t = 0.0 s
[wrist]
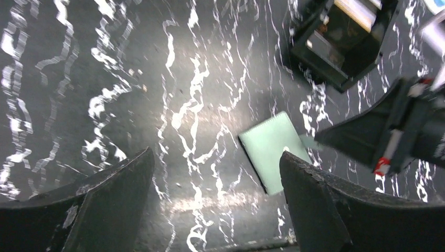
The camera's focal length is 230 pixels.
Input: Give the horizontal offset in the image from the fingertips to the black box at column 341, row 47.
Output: 227 millimeters to the right
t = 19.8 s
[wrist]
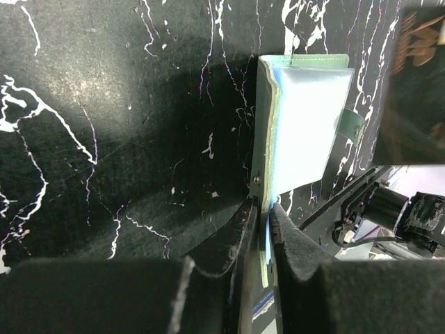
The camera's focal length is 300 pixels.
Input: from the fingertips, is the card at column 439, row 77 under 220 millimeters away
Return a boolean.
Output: True
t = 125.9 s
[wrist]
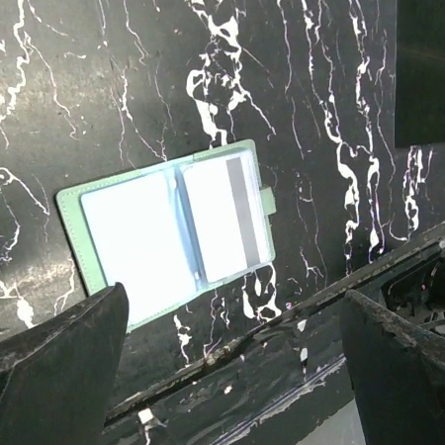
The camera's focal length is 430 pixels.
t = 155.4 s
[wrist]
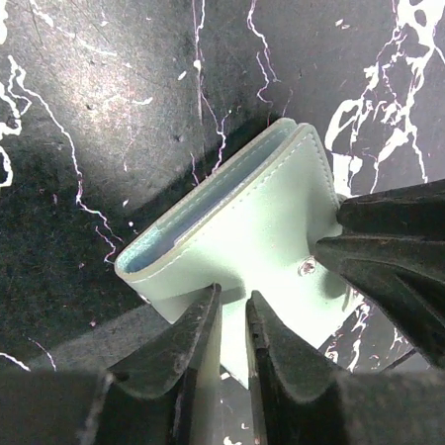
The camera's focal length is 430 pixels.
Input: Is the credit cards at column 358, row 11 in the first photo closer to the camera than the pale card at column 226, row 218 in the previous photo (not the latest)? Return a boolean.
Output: False
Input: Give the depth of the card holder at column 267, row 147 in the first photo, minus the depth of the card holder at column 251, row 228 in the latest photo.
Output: 220 millimeters
